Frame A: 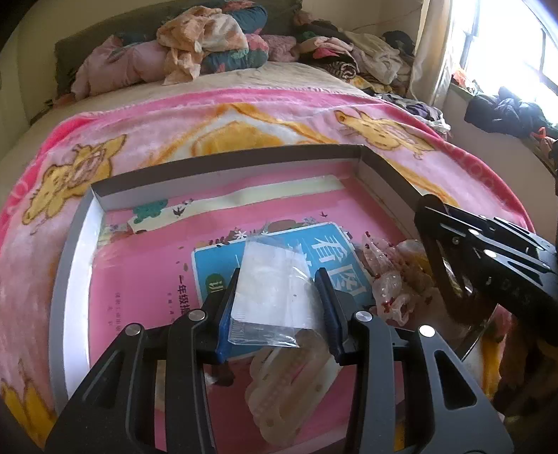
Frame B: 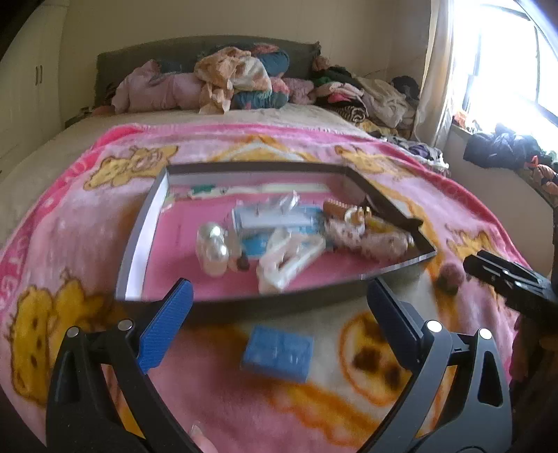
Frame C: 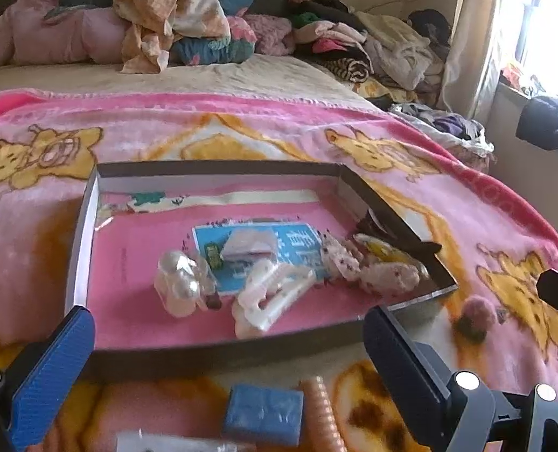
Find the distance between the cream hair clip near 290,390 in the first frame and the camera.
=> The image puts the cream hair clip near 290,390 in the first frame at a depth of 7.9 cm.
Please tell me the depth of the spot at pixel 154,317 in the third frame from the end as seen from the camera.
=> The spot at pixel 154,317 in the third frame from the end has a depth from the camera of 11.7 cm.
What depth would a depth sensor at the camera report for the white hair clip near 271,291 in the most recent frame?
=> The camera is separated from the white hair clip near 271,291 in the most recent frame by 23.0 cm.
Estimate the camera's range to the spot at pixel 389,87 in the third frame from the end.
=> The distance between the lens and the spot at pixel 389,87 in the third frame from the end is 120.7 cm.
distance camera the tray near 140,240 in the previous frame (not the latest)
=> The estimated depth of the tray near 140,240 in the previous frame (not the latest) from the camera is 17.1 cm.
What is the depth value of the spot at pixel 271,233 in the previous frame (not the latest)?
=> The camera sees the spot at pixel 271,233 in the previous frame (not the latest) at a depth of 18.7 cm.
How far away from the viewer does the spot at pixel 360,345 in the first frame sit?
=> The image puts the spot at pixel 360,345 in the first frame at a depth of 6.6 cm.
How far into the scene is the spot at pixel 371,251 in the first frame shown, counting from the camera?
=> Looking through the camera, the spot at pixel 371,251 in the first frame shown is about 15.2 cm away.
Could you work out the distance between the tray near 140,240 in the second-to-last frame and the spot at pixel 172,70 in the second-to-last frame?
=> The vector from the tray near 140,240 in the second-to-last frame to the spot at pixel 172,70 in the second-to-last frame has a length of 176.8 cm.
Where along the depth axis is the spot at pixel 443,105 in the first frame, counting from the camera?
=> The z-distance from the camera to the spot at pixel 443,105 in the first frame is 116.3 cm.
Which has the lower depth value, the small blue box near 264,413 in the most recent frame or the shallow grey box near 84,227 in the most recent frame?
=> Between the small blue box near 264,413 in the most recent frame and the shallow grey box near 84,227 in the most recent frame, the one that comes first in depth is the small blue box.
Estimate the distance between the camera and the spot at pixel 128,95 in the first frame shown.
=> The spot at pixel 128,95 in the first frame shown is at a depth of 55.9 cm.
